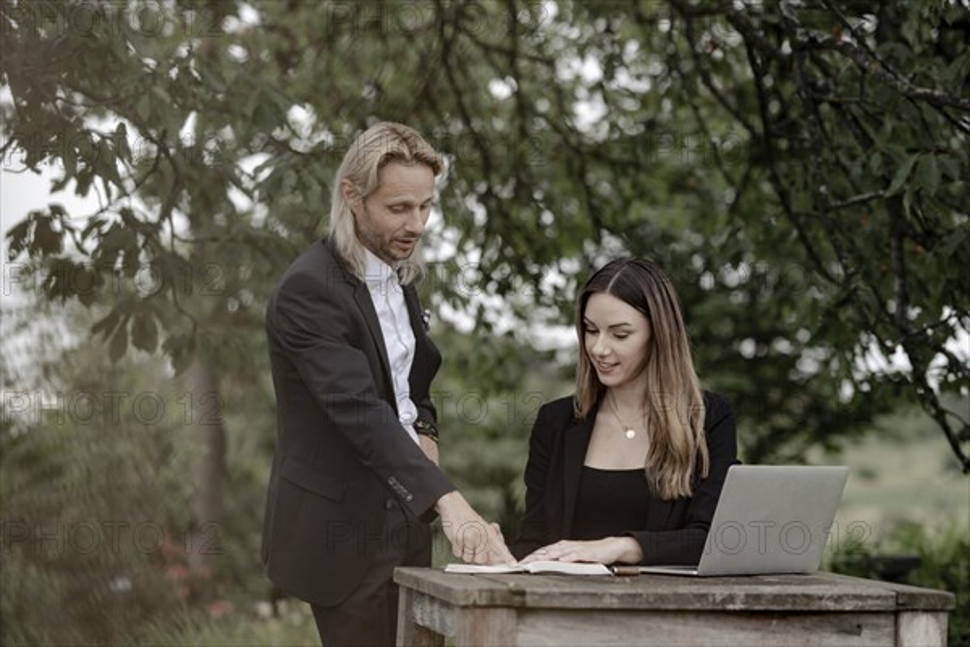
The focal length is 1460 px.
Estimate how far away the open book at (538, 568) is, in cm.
302.7
